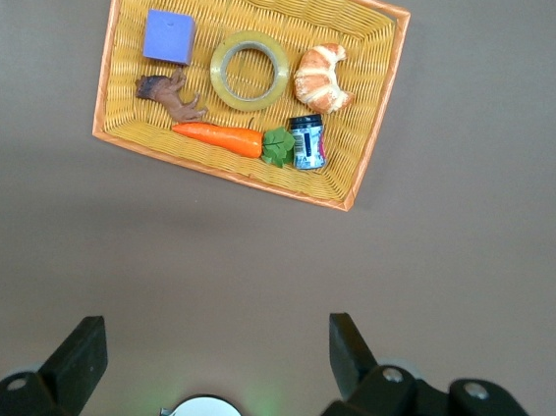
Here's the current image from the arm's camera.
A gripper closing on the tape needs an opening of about 0.11 m.
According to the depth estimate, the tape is 0.53 m from the camera.
